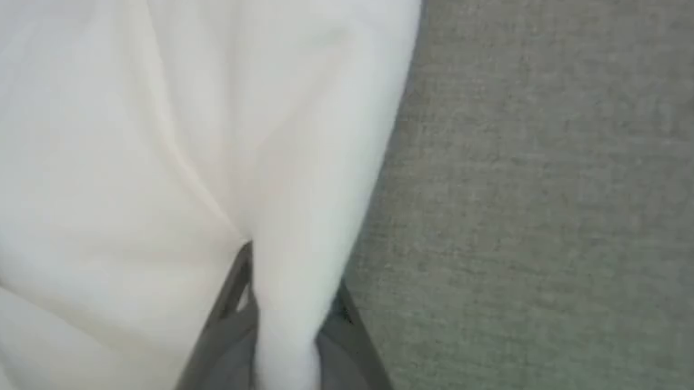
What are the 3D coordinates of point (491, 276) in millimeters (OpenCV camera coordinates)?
(27, 16, 92)

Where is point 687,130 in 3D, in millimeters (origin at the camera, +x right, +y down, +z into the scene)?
(60, -11, 90)

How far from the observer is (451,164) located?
0.324ft

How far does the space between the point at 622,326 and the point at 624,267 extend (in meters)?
0.01

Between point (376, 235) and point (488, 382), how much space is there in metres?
0.04

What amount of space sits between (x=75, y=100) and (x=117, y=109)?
1.3 centimetres

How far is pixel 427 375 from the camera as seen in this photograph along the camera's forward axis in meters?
0.09

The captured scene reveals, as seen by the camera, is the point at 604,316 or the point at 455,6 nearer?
the point at 604,316

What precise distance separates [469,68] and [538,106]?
16mm

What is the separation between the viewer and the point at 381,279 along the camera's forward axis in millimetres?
96

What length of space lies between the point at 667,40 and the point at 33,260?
0.15 meters

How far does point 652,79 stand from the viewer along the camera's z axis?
9.4 cm

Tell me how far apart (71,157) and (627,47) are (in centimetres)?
13.0

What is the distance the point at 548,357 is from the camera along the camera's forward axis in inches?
3.43

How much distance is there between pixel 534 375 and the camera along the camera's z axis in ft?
0.28

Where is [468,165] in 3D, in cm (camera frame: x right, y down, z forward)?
(2.4, -0.6, 9.8)

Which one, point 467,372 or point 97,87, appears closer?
point 467,372

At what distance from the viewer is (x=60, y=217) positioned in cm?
11.0

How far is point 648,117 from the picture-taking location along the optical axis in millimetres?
92

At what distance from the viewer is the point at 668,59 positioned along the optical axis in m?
0.09
